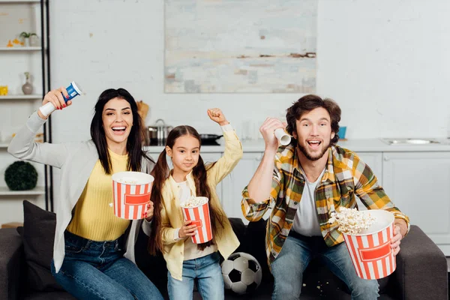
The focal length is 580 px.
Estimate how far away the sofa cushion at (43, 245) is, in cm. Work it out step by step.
Endpoints: (33, 204), (42, 291)
Physical span ≈ 38.5 cm
Span in pixels = √((42 - 33)² + (291 - 204)²) = 87 px
Distance = focal length · physical span / span in pixels = 580 · 38.5 / 87 = 256.7 cm
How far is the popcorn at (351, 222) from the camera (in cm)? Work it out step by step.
Endpoints: (329, 218), (372, 223)
Physical span ≈ 14.9 cm
Span in pixels = √((372 - 329)² + (223 - 218)²) = 43 px
Distance = focal length · physical span / span in pixels = 580 · 14.9 / 43 = 201.0 cm
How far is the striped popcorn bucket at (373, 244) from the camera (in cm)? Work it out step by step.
Endpoints: (369, 210), (369, 279)
Physical span ≈ 23.7 cm
Span in pixels = 279 - 210 = 69 px
Distance = focal length · physical span / span in pixels = 580 · 23.7 / 69 = 199.2 cm
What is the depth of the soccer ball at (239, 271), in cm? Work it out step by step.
Endpoints: (241, 252), (241, 294)
Physical span ≈ 18.6 cm
Span in pixels = 294 - 252 = 42 px
Distance = focal length · physical span / span in pixels = 580 · 18.6 / 42 = 256.9 cm
